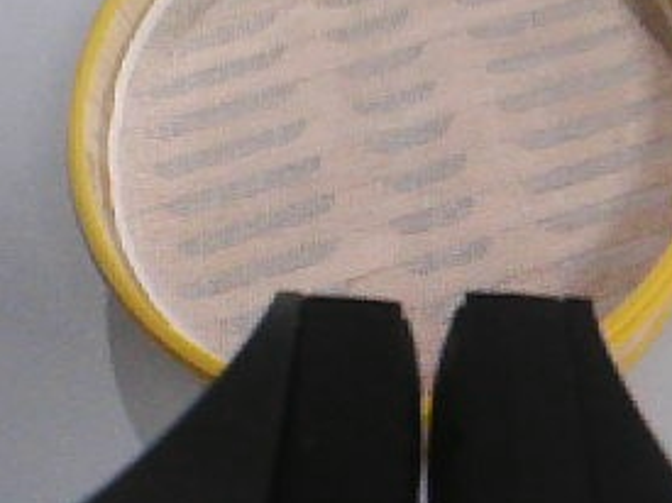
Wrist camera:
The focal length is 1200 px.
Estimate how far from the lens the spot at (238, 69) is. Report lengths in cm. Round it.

Approximately 47 centimeters.

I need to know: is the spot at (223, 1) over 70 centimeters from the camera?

No.

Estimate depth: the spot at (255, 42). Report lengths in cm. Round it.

Approximately 47 centimeters.

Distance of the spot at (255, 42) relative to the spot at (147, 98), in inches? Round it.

Approximately 2 inches.

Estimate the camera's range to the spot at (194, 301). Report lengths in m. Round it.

Approximately 0.43 meters.

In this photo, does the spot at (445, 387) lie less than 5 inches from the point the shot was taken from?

Yes.

